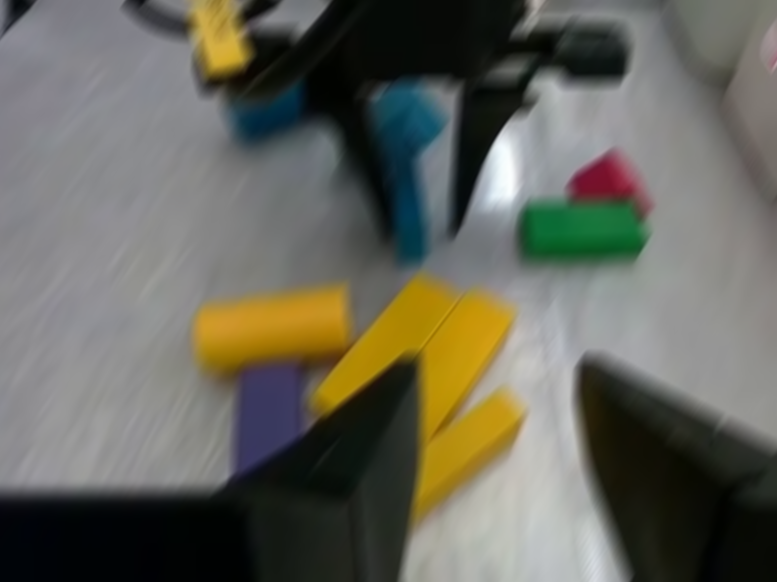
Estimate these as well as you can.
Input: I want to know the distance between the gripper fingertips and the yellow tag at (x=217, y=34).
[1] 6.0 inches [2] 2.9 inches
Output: 1
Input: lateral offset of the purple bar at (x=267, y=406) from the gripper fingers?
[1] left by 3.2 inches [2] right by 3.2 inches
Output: 1
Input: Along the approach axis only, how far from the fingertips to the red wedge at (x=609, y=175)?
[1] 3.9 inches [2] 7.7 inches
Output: 2
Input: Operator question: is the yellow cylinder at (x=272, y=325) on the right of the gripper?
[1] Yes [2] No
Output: 2
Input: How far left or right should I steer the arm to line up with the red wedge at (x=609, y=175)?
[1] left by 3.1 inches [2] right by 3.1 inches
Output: 2
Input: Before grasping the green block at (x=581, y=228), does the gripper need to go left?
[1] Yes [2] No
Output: 2
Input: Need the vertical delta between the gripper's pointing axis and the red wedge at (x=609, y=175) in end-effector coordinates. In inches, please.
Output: Up by 0.5 inches.
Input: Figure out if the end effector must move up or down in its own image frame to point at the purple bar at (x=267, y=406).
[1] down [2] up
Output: 1
